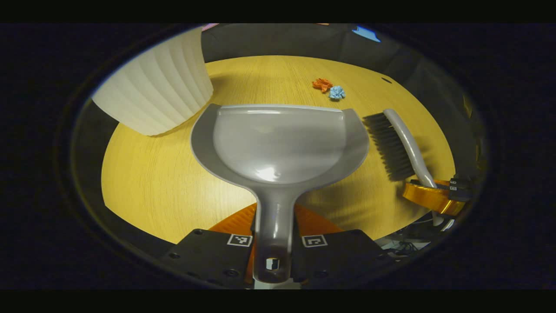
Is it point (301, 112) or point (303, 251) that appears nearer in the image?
point (303, 251)

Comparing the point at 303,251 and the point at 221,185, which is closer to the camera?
the point at 303,251

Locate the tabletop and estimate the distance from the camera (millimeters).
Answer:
[165,182], 160 millimeters

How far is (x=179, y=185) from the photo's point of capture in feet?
0.526

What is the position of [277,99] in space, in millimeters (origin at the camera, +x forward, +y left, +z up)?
(241, 0, 127)

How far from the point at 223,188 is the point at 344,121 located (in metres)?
0.216

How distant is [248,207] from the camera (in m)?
0.128

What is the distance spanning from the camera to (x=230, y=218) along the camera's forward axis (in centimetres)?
10.4

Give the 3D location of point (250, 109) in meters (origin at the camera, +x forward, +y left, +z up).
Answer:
(0.207, 0.044, 0.088)

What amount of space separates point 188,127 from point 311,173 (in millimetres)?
224

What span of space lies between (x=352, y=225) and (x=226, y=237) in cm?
16.1

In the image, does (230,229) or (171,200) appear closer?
(230,229)

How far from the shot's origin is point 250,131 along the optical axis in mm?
197

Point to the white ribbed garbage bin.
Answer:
[158, 89]

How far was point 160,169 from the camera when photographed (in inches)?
6.63

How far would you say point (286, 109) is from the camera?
207 mm

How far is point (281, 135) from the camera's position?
0.196 m

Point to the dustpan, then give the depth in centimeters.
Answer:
(280, 143), 19.2 centimeters

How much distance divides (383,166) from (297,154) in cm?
15.5

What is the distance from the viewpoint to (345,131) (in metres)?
0.193
